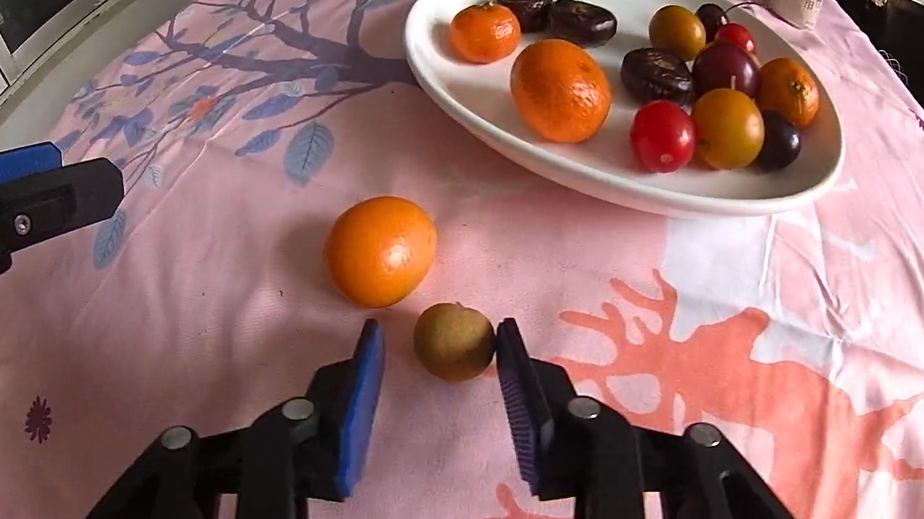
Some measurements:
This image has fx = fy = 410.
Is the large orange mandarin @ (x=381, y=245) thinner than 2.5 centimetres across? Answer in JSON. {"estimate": false}
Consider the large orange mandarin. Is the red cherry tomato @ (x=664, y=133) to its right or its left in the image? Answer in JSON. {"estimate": "right"}
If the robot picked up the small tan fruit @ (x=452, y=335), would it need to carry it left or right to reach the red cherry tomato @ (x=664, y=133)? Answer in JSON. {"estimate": "right"}
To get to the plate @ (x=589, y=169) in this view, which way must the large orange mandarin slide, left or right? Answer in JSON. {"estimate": "right"}
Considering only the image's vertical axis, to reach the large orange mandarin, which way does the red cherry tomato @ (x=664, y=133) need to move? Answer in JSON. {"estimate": "down"}
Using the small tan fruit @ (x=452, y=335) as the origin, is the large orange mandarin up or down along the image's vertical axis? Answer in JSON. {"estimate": "up"}
